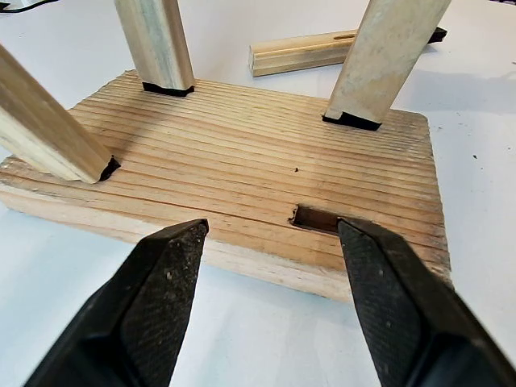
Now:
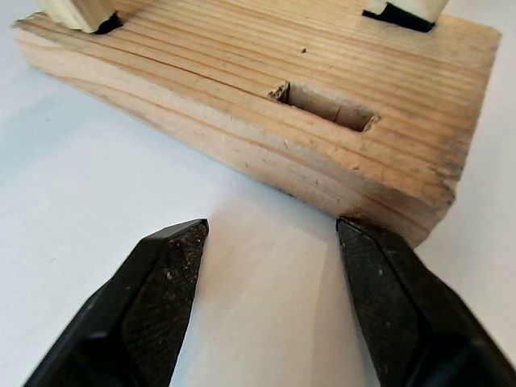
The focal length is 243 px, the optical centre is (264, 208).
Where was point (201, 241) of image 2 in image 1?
on the gripper
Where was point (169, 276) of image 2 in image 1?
on the gripper
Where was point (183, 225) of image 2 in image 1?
on the gripper
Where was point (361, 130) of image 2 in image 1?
hidden
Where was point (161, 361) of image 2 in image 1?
on the gripper
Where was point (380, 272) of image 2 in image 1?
on the gripper
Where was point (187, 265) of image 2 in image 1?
on the gripper
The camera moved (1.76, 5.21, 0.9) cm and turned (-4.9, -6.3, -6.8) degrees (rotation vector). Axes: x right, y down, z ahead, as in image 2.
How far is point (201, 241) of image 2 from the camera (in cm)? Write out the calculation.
Match in image 1: it moves with the camera, so can't triangulate
Depth ≈ 9.3 cm
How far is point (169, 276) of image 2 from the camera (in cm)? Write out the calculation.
Match in image 1: it moves with the camera, so can't triangulate
Depth ≈ 6.8 cm
